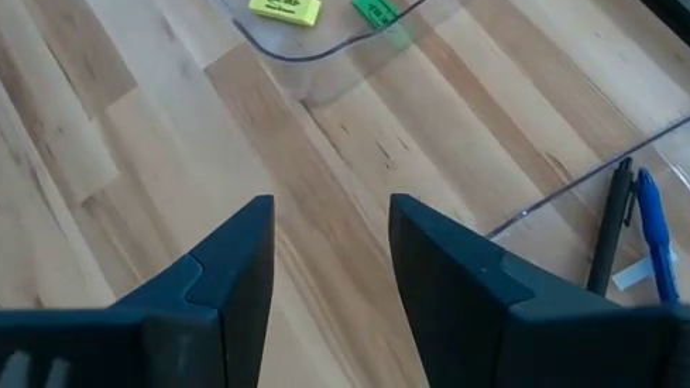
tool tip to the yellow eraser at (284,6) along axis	24.5 centimetres
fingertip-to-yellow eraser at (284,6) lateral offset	left: 1.8 centimetres
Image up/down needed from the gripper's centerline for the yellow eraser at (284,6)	up
